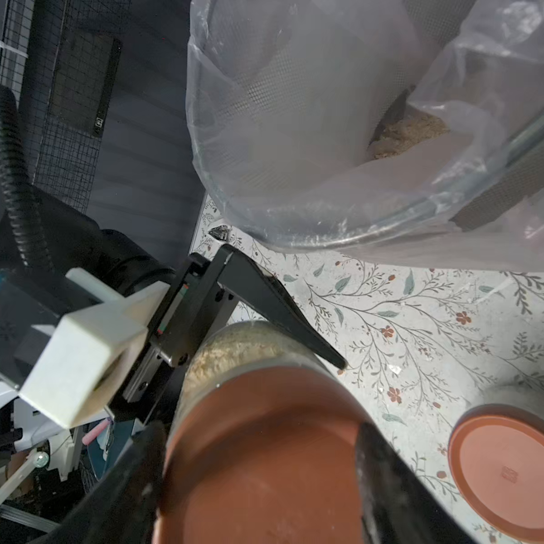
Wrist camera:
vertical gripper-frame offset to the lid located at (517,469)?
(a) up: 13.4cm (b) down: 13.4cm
b

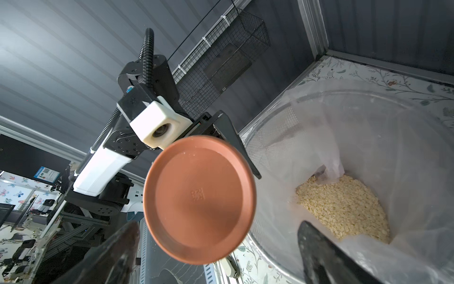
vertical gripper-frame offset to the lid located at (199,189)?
up: 1.6cm

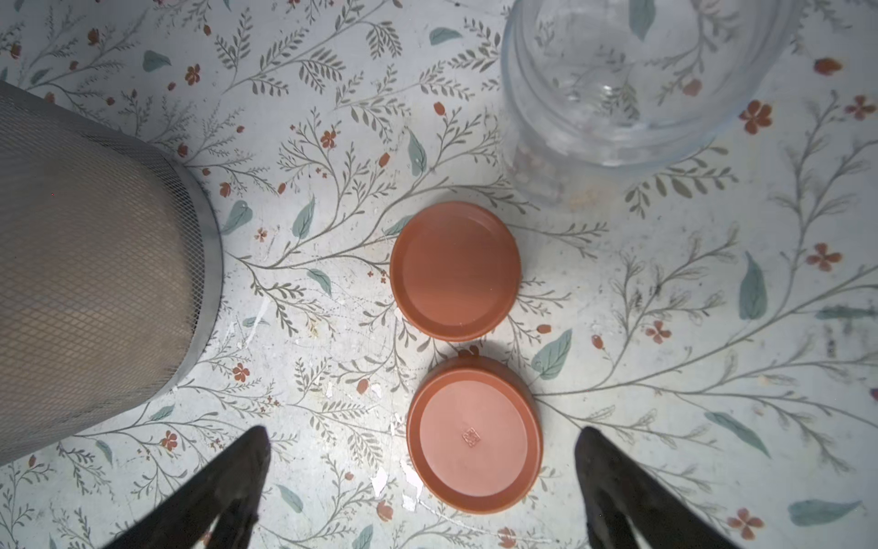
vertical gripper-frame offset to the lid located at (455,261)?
up: 0.6cm

